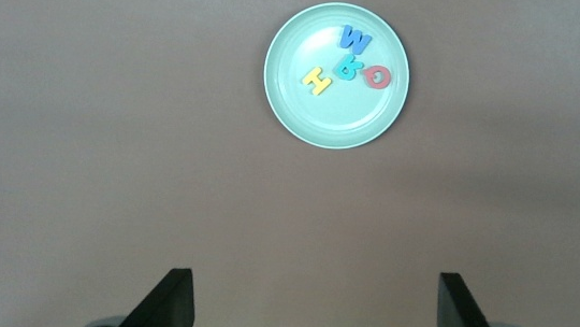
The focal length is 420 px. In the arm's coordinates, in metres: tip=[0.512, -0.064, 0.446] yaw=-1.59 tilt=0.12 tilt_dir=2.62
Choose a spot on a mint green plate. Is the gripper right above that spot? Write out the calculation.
Mint green plate: at (352, 107)
Spot straight below the gripper: (353, 119)
Offset right in the picture ~ -0.001 m
Offset up in the picture ~ 0.017 m
Picture right, in the arm's axes = (cos(yaw), sin(yaw)) = (cos(-1.59), sin(-1.59)) = (-0.019, -1.000)
Picture up, in the arm's axes = (-sin(yaw), cos(yaw)) = (1.000, -0.019)
Move = offset right * picture right + offset up * picture up = -0.001 * (-0.019, -1.000) + 0.017 * (1.000, -0.019) = (0.017, 0.001) m
Target = tip + move = (0.512, -0.064) + (0.017, 0.001) = (0.529, -0.063) m
Length of the move = sqrt(0.017**2 + 0.001**2) = 0.017 m
Lined up (within 0.02 m)? 0.017 < 0.02, so yes
